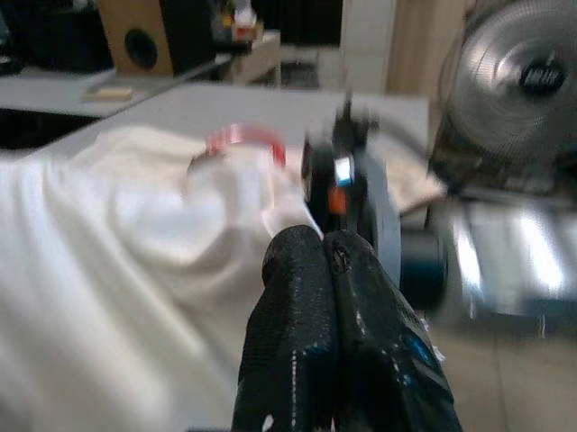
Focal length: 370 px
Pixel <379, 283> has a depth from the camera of 6.8 centimetres.
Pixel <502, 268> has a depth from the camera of 15.7 centimetres.
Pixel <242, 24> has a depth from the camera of 109.5 centimetres.
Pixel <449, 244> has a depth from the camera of 16.5 centimetres.
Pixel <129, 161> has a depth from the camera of 54.2 centimetres.
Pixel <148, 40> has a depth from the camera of 93.0 centimetres.
